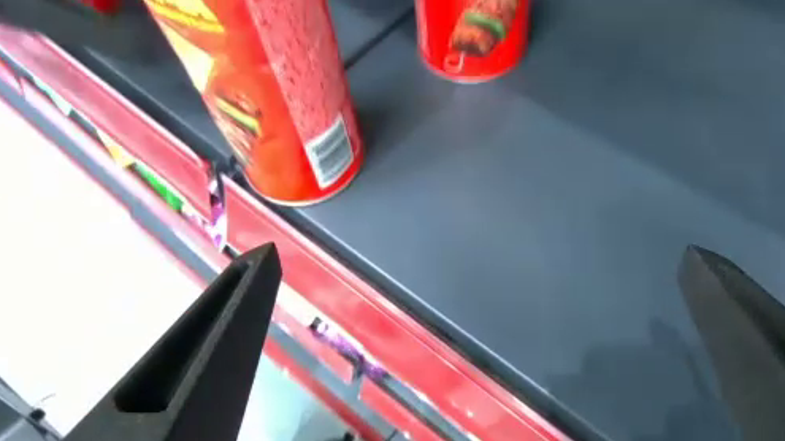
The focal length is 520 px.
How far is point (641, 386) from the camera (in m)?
0.225
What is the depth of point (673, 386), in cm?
22.5
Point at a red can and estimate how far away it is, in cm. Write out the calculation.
Position in the image: (473, 24)
Edge pixels: (419, 38), (525, 38)
Span in the image = 525 - 419 = 106 px
Real span ≈ 6.0 cm
Depth = focal length × real span / span in the image = 520 × 6.0 / 106 = 29.4 cm
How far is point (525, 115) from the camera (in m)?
0.298
